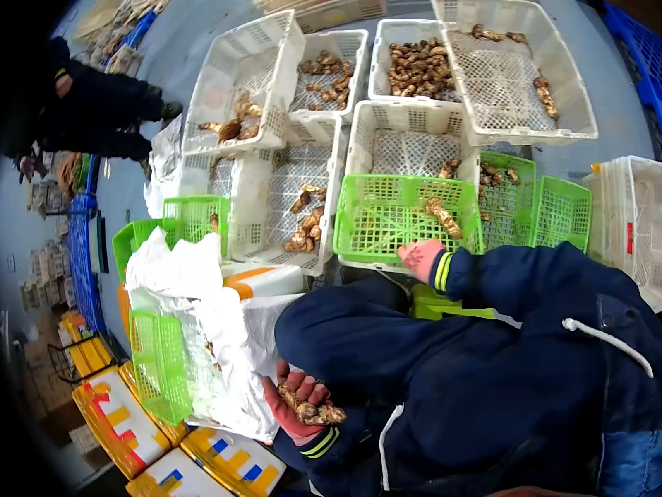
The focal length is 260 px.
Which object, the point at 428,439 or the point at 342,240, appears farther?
the point at 342,240

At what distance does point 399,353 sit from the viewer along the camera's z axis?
1.208ft

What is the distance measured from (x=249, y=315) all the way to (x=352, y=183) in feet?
1.34

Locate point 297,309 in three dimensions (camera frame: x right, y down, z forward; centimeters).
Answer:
(-6.2, 10.8, 44.5)

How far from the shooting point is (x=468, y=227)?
585mm

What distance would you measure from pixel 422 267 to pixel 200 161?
101.3cm

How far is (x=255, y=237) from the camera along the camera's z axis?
0.93m

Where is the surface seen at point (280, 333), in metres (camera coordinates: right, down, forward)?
(-0.095, 0.150, 0.434)

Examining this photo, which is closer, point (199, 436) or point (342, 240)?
point (342, 240)

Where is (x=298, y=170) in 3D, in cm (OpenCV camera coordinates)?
(-12.3, -27.9, 88.6)

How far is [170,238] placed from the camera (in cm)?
86.7

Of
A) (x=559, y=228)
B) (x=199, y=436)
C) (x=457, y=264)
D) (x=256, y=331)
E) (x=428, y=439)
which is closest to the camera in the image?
(x=428, y=439)

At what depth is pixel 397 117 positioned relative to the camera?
686mm

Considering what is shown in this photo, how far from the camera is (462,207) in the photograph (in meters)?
0.63

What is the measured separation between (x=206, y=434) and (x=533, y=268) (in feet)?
4.08

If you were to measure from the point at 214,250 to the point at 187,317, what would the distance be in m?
0.29

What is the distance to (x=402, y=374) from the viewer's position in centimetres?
36.0

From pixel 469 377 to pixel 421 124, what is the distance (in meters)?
0.72

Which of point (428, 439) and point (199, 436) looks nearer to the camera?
point (428, 439)

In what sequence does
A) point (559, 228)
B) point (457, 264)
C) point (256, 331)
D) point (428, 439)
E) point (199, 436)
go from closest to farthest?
point (428, 439)
point (457, 264)
point (256, 331)
point (559, 228)
point (199, 436)

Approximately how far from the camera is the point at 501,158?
567 mm

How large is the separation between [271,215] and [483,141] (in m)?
0.75

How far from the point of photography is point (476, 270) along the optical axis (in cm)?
36.8
